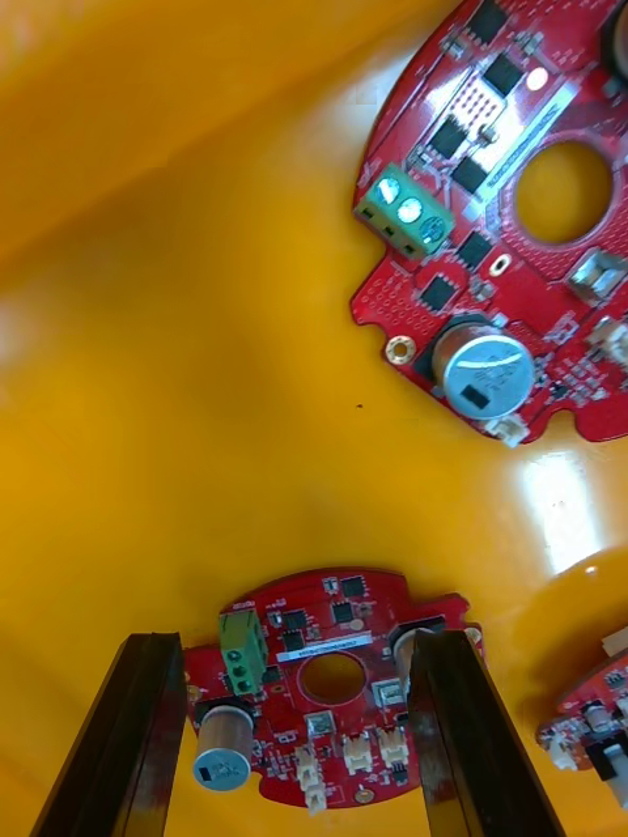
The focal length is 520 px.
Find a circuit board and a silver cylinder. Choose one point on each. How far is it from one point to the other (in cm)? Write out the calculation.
Circuit board: at (349, 753), depth ≈ 15.7 cm
Silver cylinder: at (225, 742), depth ≈ 14.0 cm
Difference in the image plane ≈ 3.9 cm
Depth difference = 15.7 - 14.0 = 1.7 cm
Straight-line distance = √(difference in the image plane² + depth difference²) = √(3.9² + 1.7²) = 4.3 cm
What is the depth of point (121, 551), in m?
0.136
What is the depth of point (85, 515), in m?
0.131
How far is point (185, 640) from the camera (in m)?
0.152
